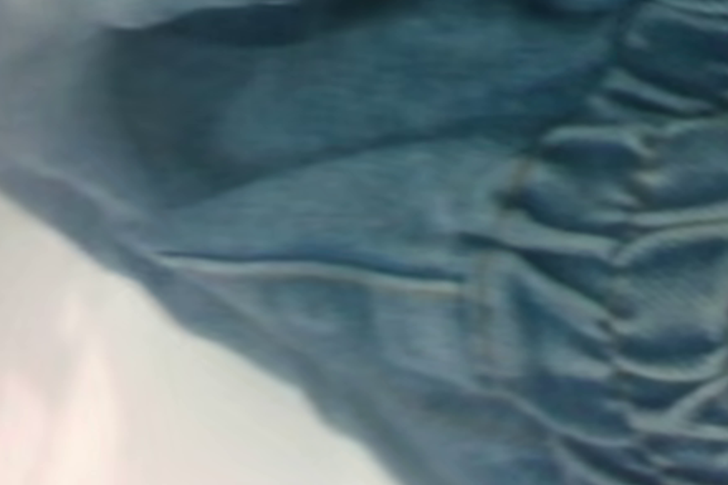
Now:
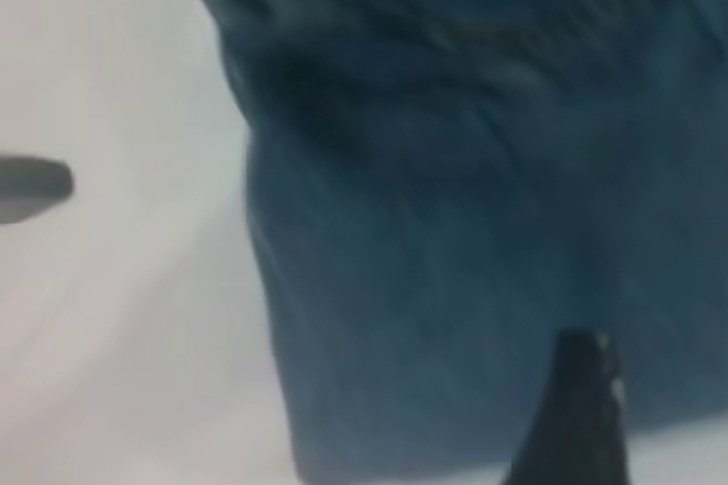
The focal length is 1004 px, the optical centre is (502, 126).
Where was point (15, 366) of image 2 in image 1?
out of view
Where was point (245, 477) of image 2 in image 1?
out of view
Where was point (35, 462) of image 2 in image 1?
out of view
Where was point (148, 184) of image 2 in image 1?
out of view
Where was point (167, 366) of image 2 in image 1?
out of view
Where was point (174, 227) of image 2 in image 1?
out of view
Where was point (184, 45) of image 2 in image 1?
out of view
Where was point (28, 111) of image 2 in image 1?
out of view
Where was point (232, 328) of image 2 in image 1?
out of view
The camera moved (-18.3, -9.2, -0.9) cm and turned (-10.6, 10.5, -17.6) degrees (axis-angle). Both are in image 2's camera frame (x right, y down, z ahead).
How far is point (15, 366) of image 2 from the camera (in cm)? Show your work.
In image 1: out of view, so can't triangulate
Depth ≈ 38.3 cm
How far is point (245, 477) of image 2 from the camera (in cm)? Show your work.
In image 1: out of view, so can't triangulate
Depth ≈ 31.9 cm
